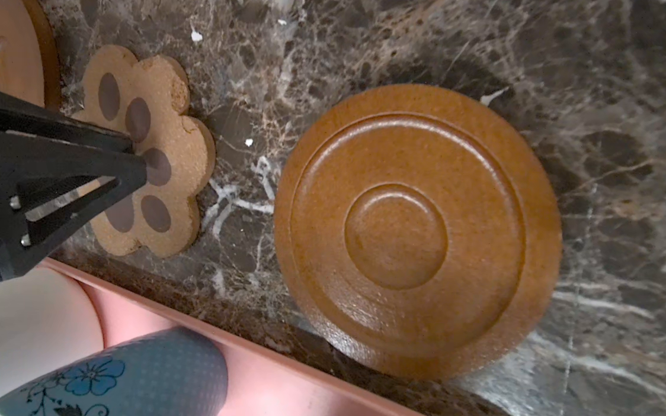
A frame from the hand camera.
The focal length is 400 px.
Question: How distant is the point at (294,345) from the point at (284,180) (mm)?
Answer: It comes to 83 millimeters.

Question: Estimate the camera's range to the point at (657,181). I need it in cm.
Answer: 13.7 centimeters.

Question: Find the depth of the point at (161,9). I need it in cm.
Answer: It's roughly 20.0 centimeters from the lens.

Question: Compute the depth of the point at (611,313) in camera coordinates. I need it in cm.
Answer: Maybe 14.7 centimeters.

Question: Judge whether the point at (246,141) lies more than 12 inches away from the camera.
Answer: Nope.

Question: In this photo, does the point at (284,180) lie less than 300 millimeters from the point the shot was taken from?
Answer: Yep.

